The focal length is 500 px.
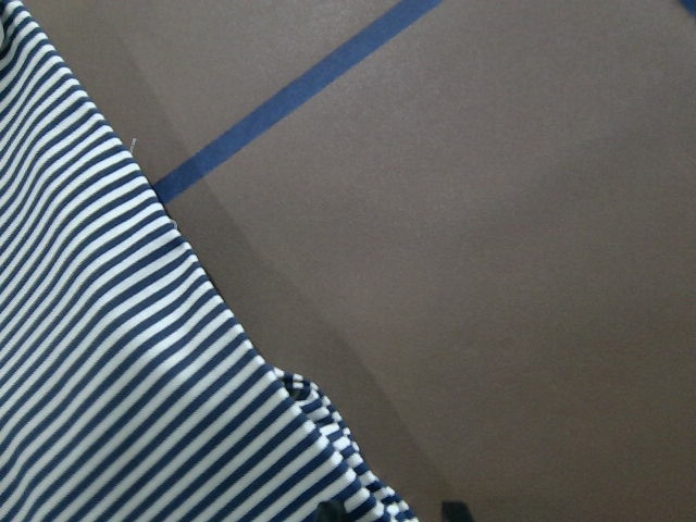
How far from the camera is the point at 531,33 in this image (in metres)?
0.18

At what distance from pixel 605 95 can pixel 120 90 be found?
18.6cm

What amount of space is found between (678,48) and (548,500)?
0.15 meters

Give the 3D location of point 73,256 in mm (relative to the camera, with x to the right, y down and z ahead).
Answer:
(-95, -1, 174)

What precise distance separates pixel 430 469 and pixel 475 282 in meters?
0.06

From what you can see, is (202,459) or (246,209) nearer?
(202,459)

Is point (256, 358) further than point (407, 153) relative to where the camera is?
No

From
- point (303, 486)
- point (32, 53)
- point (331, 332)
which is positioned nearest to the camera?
point (303, 486)

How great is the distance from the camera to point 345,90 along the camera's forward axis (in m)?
0.19

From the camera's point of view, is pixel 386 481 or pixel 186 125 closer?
pixel 386 481

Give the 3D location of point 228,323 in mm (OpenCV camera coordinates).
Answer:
(-39, 21, 162)

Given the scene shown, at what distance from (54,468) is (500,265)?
16.0cm

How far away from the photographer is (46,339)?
17.3 cm

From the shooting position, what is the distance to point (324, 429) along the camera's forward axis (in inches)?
6.38

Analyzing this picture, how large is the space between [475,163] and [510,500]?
0.11m

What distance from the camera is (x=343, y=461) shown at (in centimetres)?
15.1

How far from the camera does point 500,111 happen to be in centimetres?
17.5

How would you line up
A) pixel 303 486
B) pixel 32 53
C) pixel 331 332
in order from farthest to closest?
pixel 32 53
pixel 331 332
pixel 303 486

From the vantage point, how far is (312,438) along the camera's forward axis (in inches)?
5.98

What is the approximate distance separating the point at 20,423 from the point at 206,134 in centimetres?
12.2

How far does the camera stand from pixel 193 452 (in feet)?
0.51

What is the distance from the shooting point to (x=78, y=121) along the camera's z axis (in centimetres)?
18.6

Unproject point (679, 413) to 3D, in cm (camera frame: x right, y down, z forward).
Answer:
(9.8, 4.6, 14.9)
